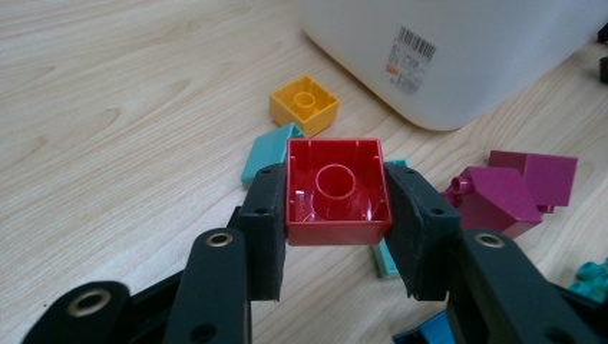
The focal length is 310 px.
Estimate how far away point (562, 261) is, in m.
0.172
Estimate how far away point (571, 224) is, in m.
0.187
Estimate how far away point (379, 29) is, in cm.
18.6
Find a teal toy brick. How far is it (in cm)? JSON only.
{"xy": [268, 149], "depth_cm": 16.5}
